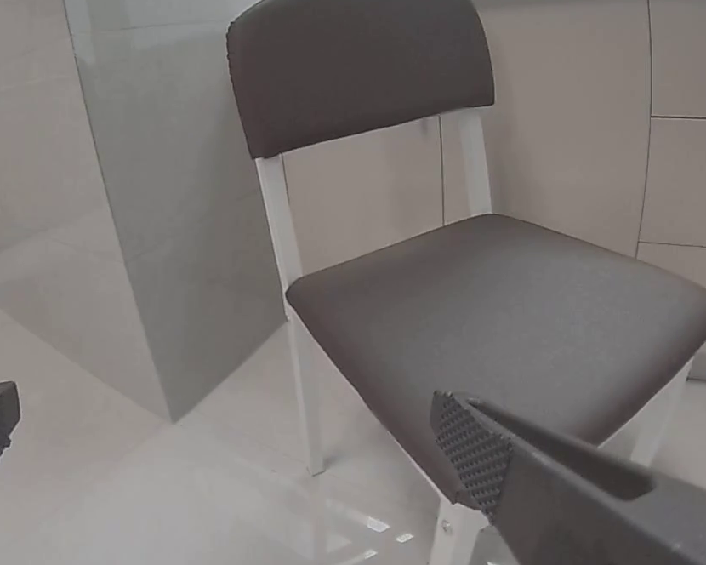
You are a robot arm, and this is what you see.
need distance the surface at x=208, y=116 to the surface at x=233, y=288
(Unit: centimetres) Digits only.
39.8
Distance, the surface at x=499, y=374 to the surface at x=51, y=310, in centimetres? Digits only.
106.4
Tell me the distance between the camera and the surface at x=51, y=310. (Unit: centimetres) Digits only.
97.3
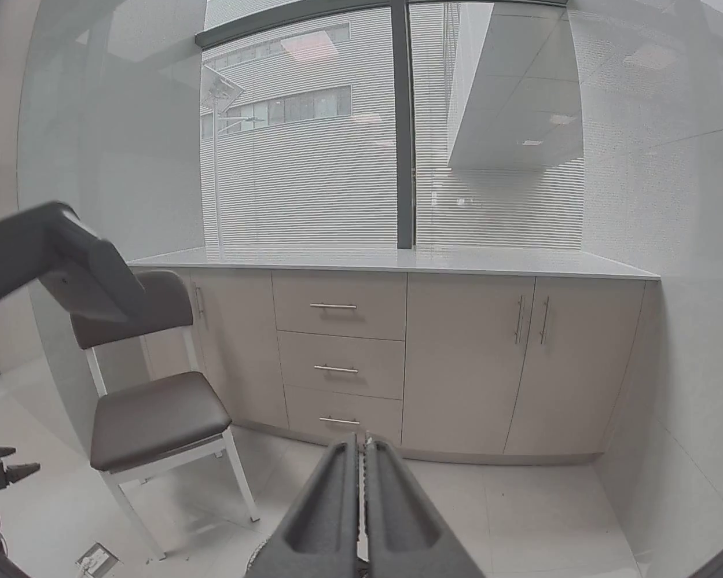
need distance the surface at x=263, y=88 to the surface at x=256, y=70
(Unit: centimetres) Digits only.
12.8
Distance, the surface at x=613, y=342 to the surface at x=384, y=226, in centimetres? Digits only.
103.2
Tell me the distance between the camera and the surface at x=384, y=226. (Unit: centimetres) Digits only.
138.8
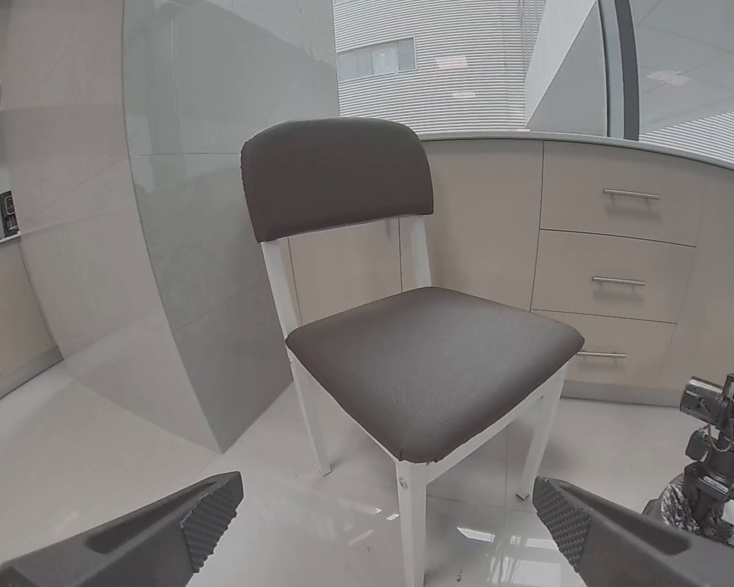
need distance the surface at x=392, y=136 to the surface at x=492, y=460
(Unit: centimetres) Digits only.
81.1
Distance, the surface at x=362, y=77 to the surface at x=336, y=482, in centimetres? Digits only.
176.4
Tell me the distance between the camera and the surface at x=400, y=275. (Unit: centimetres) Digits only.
91.1
